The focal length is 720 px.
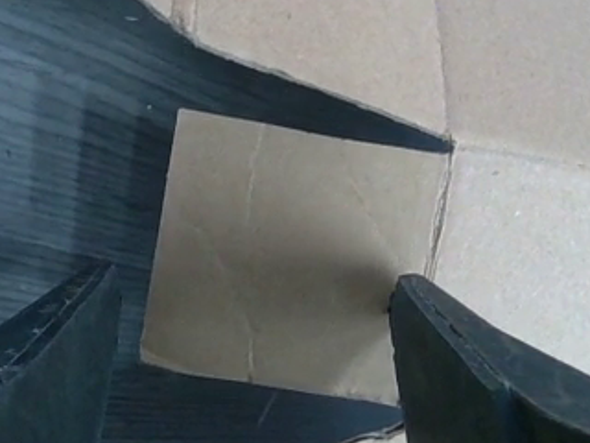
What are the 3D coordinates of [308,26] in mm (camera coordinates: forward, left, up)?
(136, -3, 37)

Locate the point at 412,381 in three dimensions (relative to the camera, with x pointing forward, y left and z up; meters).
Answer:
(0.129, -0.020, -0.028)

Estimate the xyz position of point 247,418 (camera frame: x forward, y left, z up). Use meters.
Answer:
(0.207, 0.014, -0.056)

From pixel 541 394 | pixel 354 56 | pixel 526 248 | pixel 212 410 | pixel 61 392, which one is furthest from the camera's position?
pixel 212 410

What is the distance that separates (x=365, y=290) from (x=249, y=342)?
1.06 inches

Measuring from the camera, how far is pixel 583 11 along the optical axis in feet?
0.602

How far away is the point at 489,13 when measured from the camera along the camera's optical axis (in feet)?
0.559

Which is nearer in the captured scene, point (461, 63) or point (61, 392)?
point (61, 392)

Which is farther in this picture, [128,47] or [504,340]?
[128,47]

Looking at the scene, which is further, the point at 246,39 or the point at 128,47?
the point at 128,47

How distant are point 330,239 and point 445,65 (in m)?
0.046

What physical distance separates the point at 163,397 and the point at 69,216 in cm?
5.4

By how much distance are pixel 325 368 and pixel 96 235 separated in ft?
0.204

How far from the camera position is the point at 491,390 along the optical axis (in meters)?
0.088

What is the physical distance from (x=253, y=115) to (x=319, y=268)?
0.067 m

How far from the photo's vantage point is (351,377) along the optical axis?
0.159 metres

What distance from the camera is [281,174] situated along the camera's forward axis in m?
0.152

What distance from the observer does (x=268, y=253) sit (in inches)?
6.00

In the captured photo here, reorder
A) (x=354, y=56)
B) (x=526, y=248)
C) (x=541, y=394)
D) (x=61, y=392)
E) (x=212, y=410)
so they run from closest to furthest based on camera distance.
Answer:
(x=541, y=394) → (x=61, y=392) → (x=354, y=56) → (x=526, y=248) → (x=212, y=410)

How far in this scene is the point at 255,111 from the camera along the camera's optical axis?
0.205m

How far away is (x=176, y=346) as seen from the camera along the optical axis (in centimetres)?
15.1

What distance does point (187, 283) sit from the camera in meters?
0.150

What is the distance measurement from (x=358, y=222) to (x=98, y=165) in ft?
0.209
